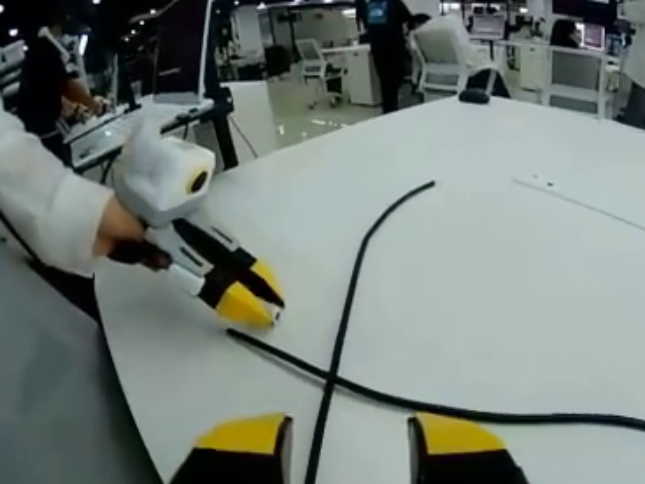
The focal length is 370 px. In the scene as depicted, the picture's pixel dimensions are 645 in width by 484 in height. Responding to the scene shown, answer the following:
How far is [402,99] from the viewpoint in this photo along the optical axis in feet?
12.193

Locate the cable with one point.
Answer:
(326, 386)

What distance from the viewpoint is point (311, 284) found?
37.3cm

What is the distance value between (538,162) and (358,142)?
0.364 metres

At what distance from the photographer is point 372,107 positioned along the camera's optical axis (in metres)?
4.109

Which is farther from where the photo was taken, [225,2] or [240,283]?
[225,2]

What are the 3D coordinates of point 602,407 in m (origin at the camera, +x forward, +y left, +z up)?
(0.190, -0.200, -0.120)

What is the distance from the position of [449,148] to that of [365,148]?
6.48 inches

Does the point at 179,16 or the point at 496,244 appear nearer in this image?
the point at 496,244

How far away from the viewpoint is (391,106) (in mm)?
3590

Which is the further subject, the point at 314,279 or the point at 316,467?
the point at 314,279

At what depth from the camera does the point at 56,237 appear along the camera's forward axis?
26.3 centimetres

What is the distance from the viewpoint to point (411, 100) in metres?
3.729

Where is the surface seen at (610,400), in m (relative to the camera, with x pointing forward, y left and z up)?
(0.191, -0.210, -0.117)

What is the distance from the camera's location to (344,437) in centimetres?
22.4

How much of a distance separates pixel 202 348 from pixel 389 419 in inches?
7.08

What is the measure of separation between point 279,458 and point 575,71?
107.38 inches

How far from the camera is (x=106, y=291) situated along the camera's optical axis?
0.419 metres
